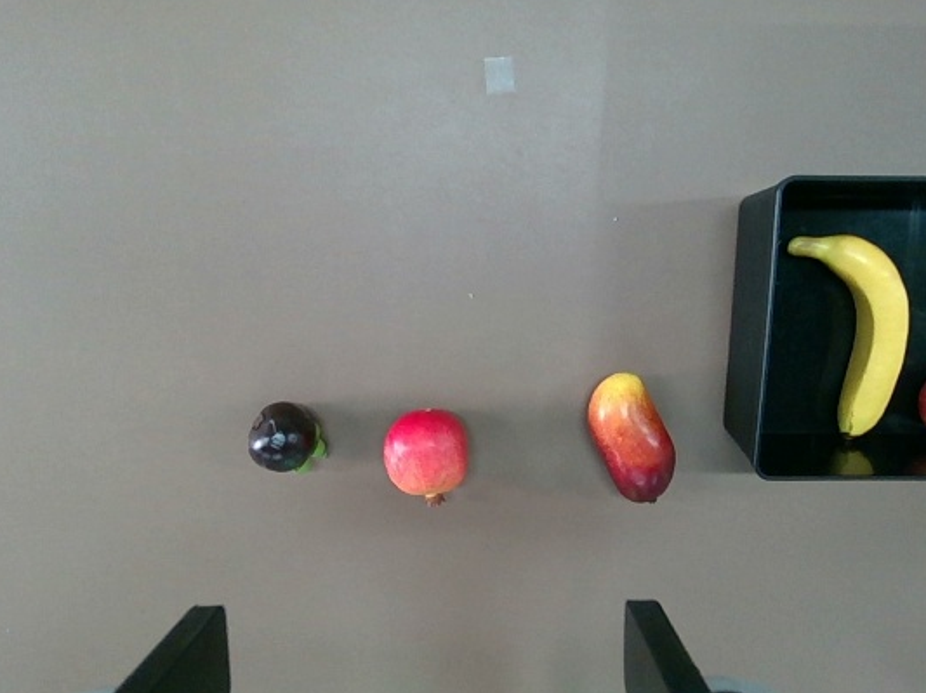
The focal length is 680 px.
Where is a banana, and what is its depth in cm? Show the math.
Pixel: (859, 261)
Edge pixels: (837, 234), (885, 406)
Size in the image = √((885 - 837)² + (406 - 234)²) = 179 px
True size ≈ 16.0 cm
Distance from the camera = focal length · true size / size in the image = 680 · 16.0 / 179 = 60.8 cm
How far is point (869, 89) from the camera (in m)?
0.581
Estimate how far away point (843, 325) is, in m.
0.622
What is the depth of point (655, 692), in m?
0.123
